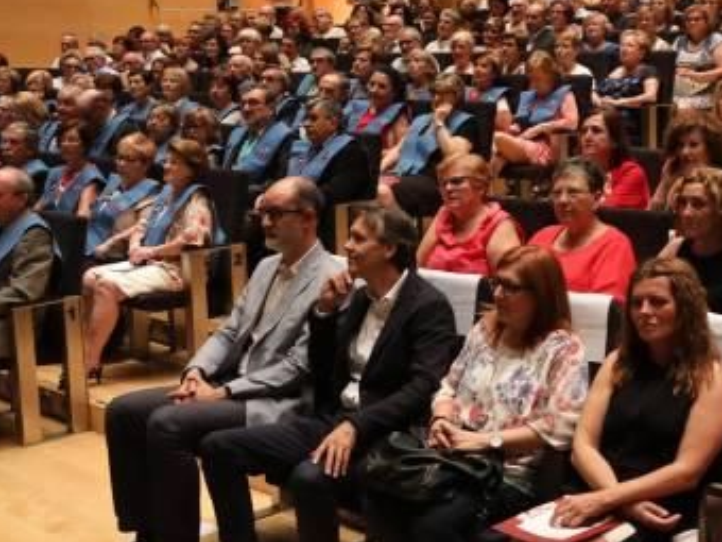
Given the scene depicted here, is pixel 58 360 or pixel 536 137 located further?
pixel 536 137

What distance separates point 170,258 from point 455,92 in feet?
6.40

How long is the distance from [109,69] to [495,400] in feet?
21.9

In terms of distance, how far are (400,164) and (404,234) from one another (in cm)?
310

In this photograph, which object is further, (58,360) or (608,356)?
(58,360)

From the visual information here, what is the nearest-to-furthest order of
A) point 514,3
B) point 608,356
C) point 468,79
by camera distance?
point 608,356 → point 468,79 → point 514,3

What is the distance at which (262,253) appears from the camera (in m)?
5.12

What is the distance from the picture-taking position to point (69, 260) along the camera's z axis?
4379mm

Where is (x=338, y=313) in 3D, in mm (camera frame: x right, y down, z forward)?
(-53, 106, 3111)

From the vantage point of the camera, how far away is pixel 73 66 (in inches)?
349

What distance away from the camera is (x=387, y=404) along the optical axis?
112 inches

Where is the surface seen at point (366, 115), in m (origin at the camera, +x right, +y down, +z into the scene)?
(0.03, -0.80, 6.42)

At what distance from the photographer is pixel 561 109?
19.3ft

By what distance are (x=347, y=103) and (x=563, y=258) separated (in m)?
3.58

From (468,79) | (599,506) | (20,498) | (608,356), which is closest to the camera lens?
(599,506)

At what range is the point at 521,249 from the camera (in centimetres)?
266

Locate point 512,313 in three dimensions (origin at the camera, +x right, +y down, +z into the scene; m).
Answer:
(0.33, 0.09, 2.62)

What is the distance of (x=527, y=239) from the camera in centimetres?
391

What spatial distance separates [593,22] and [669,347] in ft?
17.5

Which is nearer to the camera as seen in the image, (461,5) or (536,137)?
(536,137)

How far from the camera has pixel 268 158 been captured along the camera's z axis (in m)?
6.05

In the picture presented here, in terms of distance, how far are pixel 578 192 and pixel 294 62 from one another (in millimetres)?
5768

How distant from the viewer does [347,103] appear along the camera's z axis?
22.4ft
